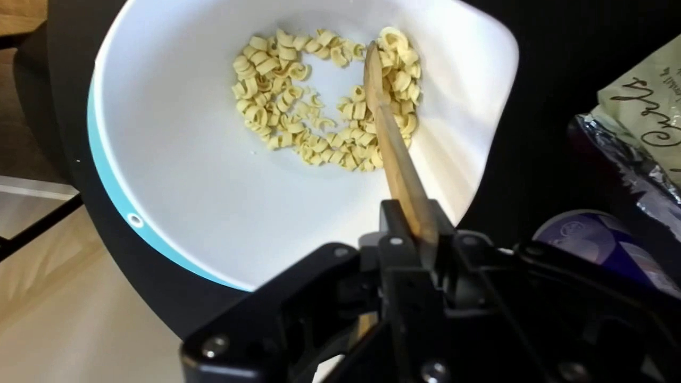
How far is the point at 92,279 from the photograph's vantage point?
3.656ft

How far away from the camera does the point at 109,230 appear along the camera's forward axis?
22.44 inches

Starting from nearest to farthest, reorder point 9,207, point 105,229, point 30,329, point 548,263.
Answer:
1. point 548,263
2. point 105,229
3. point 30,329
4. point 9,207

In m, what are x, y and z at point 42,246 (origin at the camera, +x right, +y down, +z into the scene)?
(-0.920, 0.166, 1.196)

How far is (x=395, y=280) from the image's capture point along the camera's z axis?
0.100m

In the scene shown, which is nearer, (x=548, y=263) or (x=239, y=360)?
(x=239, y=360)

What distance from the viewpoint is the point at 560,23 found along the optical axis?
0.367 metres

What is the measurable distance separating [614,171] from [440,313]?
1.355 ft

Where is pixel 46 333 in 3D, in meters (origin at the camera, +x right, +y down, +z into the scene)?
(-0.723, 0.345, 0.951)

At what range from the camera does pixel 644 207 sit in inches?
16.26

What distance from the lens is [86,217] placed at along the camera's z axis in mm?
1341

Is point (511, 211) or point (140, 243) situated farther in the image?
point (140, 243)

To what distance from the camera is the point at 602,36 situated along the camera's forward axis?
0.368m

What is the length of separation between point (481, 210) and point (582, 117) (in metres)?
0.147

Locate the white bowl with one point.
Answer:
(212, 139)

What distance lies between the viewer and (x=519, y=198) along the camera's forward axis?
1.496ft

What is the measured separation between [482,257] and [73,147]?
56.1cm

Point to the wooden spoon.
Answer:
(396, 149)

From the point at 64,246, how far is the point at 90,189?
0.869 metres
